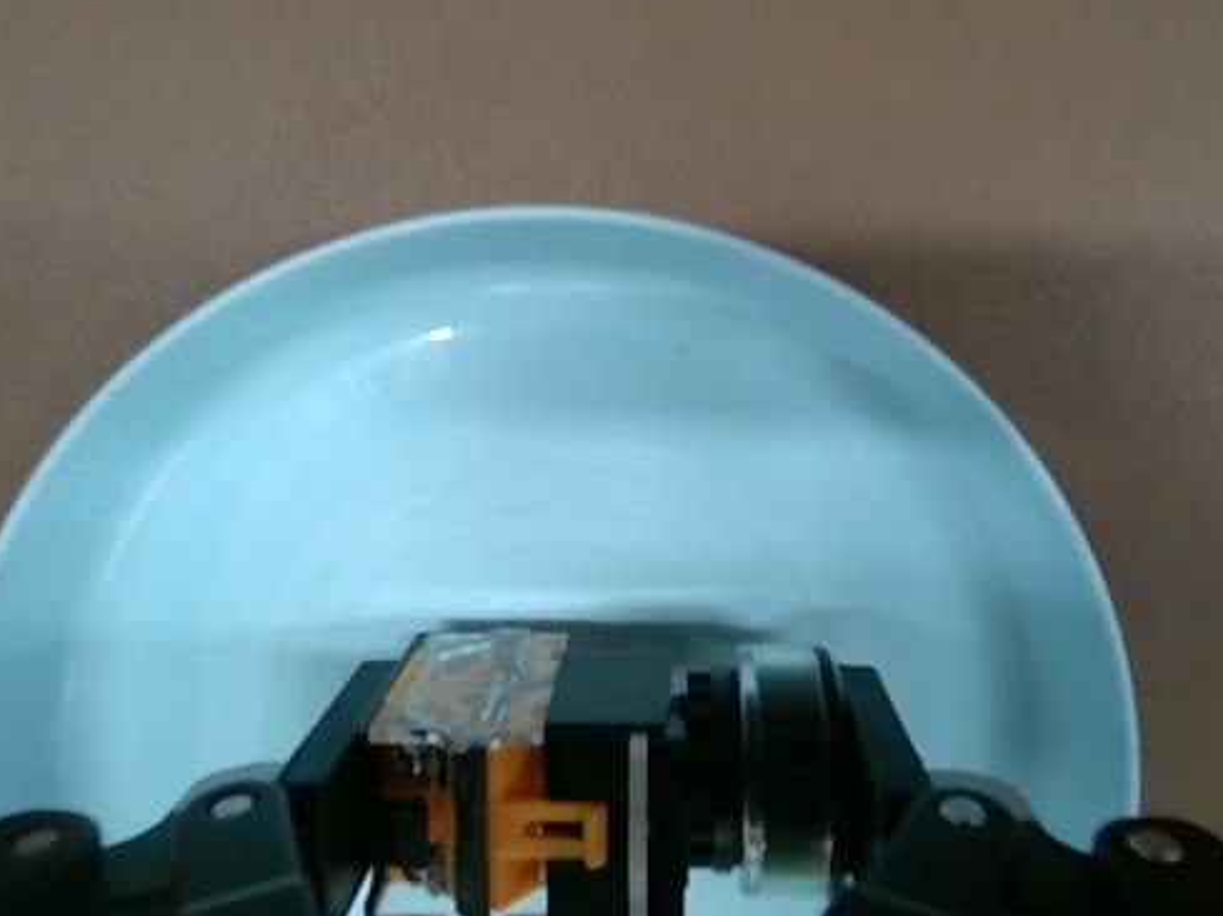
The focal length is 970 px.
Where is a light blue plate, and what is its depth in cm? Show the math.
Position in the image: (583, 416)
Endpoints: (6, 523), (1077, 526)
Apparent span = √((1077 − 6)² + (526 − 523)²) = 1071 px
Actual span ≈ 16.5 cm
Depth = focal length × actual span ÷ apparent span = 970 × 16.5 ÷ 1071 = 14.9 cm
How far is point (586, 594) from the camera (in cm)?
16.3
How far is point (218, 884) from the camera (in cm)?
9.4
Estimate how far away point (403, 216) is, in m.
0.162
